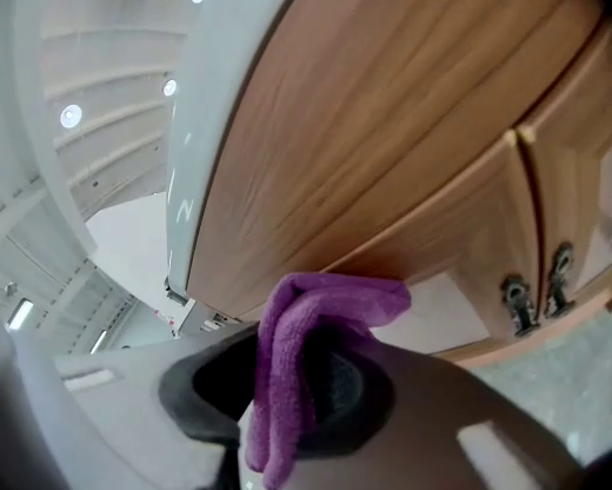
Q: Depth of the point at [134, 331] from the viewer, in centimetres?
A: Close to 346.5 cm.
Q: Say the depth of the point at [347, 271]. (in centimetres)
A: 11.1 cm, roughly.
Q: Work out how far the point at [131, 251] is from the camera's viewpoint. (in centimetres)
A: Its depth is about 224.5 cm.
